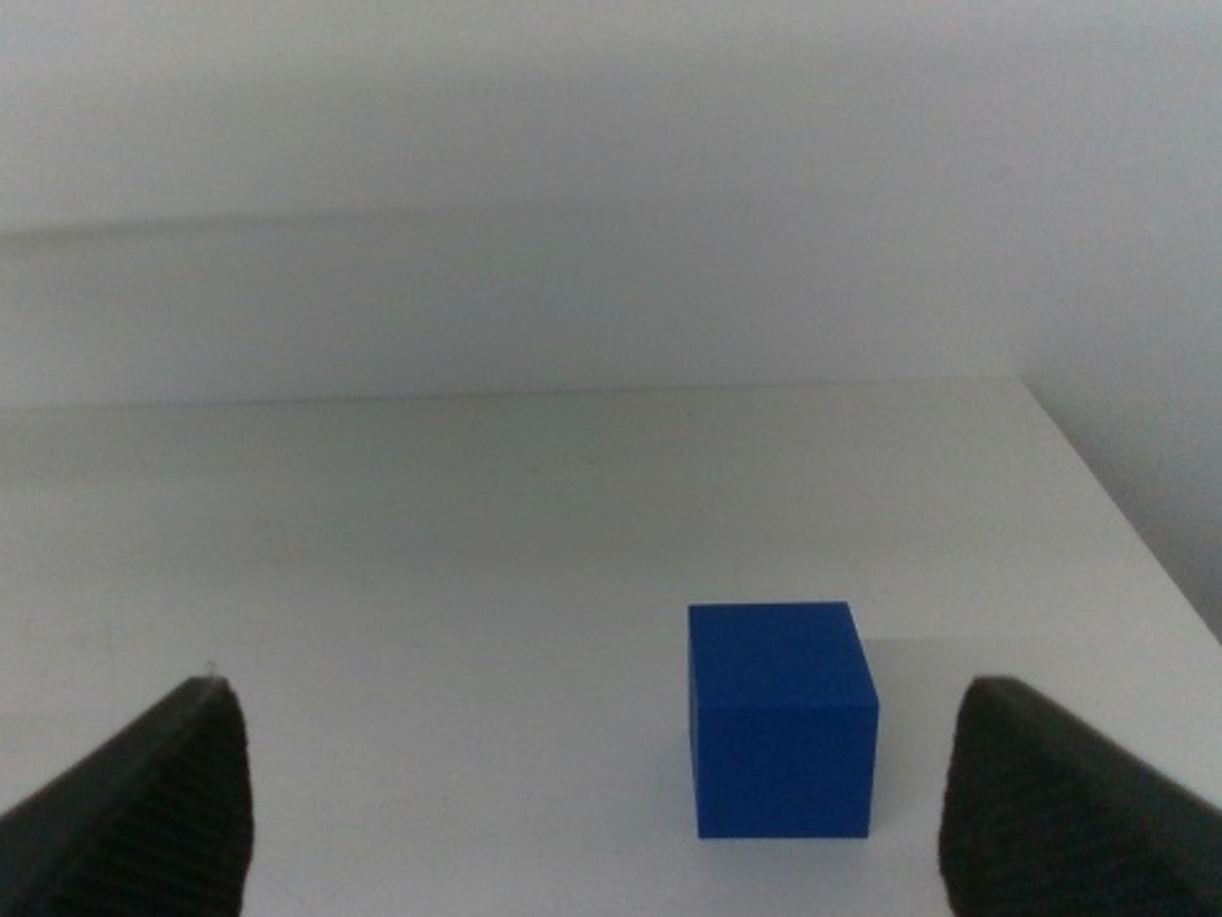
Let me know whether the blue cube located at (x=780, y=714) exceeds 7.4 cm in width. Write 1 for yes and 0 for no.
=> 0
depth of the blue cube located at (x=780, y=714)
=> 32.0 cm
